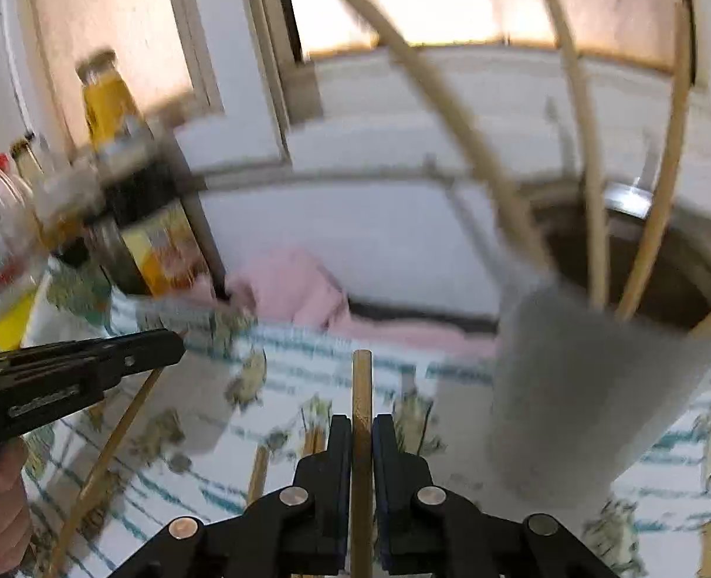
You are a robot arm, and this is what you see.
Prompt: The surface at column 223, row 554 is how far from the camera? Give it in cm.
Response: 5.6 cm

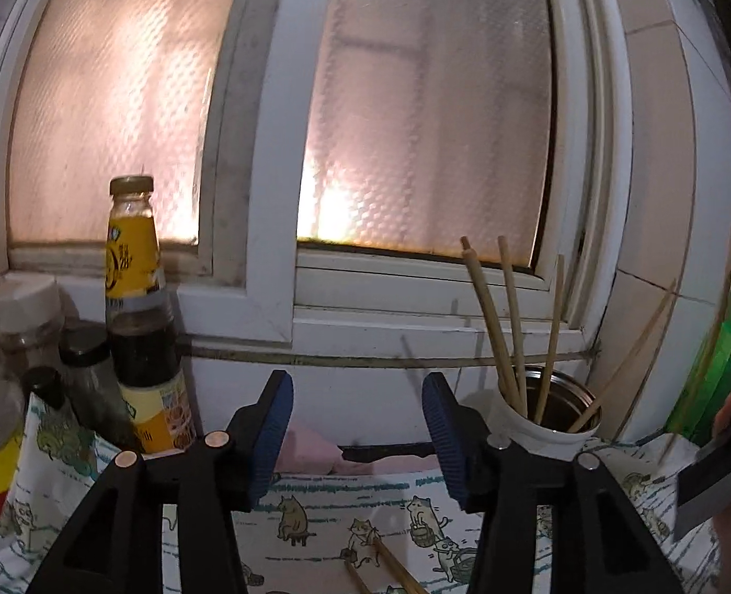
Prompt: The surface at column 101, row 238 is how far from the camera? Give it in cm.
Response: 24.1 cm

